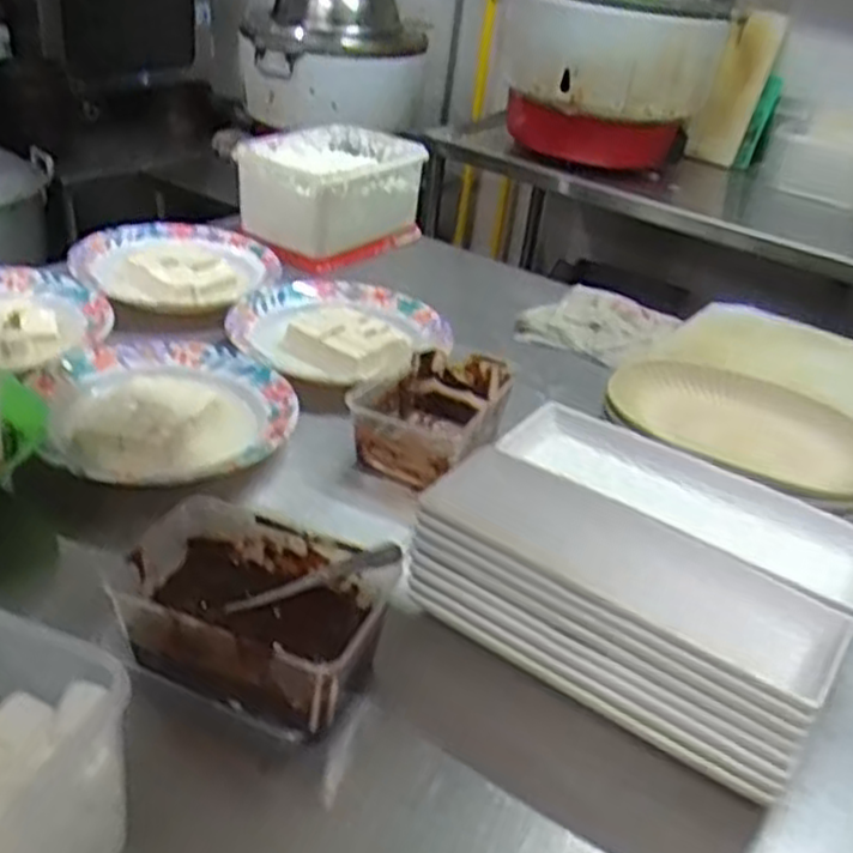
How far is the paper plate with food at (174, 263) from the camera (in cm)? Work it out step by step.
Edge pixels: (66, 260), (280, 276)
Actual size ≈ 27.0 cm
Apparent size = √((280 - 66)² + (276 - 260)²) = 215 px
Focal length ≈ 910 px
Distance = focal length · actual size / apparent size = 910 · 27.0 / 215 = 114.3 cm
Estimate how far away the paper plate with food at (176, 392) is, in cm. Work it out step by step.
Edge pixels: (30, 387), (293, 388)
Actual size ≈ 24.5 cm
Apparent size = √((293 - 30)² + (388 - 387)²) = 263 px
Distance = focal length · actual size / apparent size = 910 · 24.5 / 263 = 84.8 cm
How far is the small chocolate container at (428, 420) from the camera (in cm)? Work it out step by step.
Edge pixels: (345, 398), (508, 398)
Actual size ≈ 15.7 cm
Apparent size = 508 - 345 = 163 px
Distance = focal length · actual size / apparent size = 910 · 15.7 / 163 = 87.7 cm
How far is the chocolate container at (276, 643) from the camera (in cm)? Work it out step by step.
Edge pixels: (133, 546), (372, 666)
Actual size ≈ 18.0 cm
Apparent size = √((372 - 133)² + (666 - 546)²) = 267 px
Distance = focal length · actual size / apparent size = 910 · 18.0 / 267 = 61.3 cm
